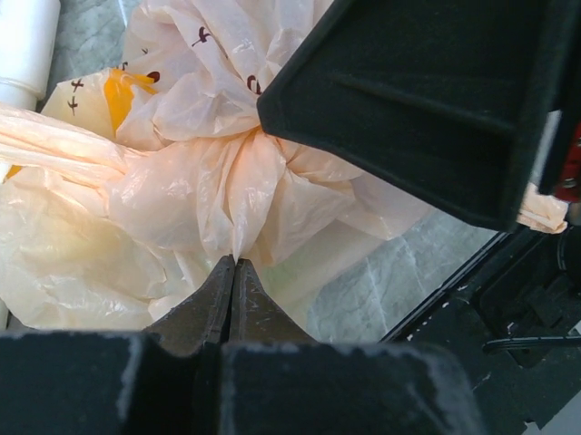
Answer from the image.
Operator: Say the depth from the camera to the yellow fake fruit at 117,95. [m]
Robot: Around 0.170 m.
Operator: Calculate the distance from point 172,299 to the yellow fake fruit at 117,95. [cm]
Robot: roughly 9.5 cm
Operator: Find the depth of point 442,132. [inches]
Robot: I'd say 3.7 in.
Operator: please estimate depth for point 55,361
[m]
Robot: Its depth is about 0.031 m.
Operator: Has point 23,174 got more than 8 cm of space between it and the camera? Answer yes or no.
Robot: yes
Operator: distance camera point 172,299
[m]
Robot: Point 172,299 sits about 0.158 m away.
